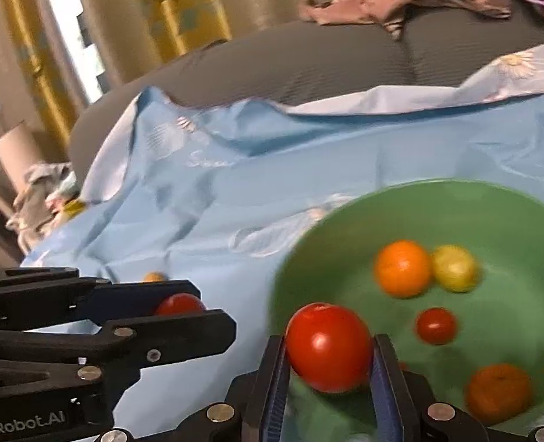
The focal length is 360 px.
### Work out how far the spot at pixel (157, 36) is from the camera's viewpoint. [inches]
Looks like 39.5 inches.

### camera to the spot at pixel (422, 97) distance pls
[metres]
The depth is 0.490 metres.

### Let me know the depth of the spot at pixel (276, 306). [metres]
0.221 metres from the camera.

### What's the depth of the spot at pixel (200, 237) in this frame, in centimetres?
I'd say 40.8 centimetres.

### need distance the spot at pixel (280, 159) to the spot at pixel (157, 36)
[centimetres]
Roughly 76.0 centimetres in a straight line.

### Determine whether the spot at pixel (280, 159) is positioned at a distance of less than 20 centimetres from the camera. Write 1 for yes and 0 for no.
0

